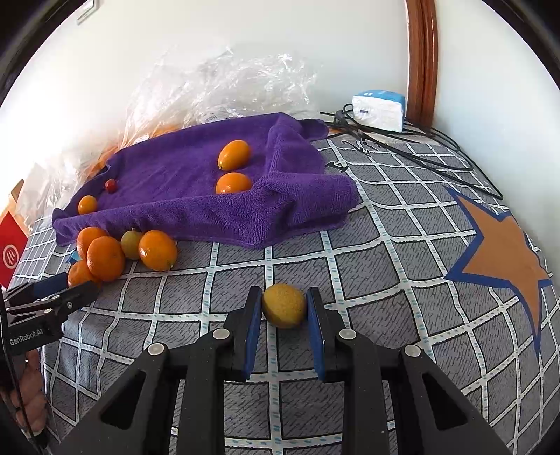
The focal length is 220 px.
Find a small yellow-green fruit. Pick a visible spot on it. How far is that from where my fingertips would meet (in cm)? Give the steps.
Where the fingertips would meet: at (286, 297), depth ~ 12.9 cm
Small yellow-green fruit: at (284, 307), depth ~ 10.6 cm
Ahead = object depth - fingertip depth = 10.6 - 12.9 = -2.3 cm
Right of the fingertips ~ -0.1 cm
Down from the fingertips ~ -0.2 cm
Distance = sqrt(ahead**2 + right**2 + down**2) = sqrt((-2.3)**2 + (-0.1)**2 + (-0.2)**2) = 2.3 cm
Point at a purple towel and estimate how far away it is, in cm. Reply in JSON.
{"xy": [166, 177], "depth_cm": 25.1}
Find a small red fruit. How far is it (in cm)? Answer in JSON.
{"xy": [111, 183], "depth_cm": 24.6}
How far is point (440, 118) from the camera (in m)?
0.346
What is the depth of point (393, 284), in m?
0.119
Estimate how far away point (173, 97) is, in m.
0.342
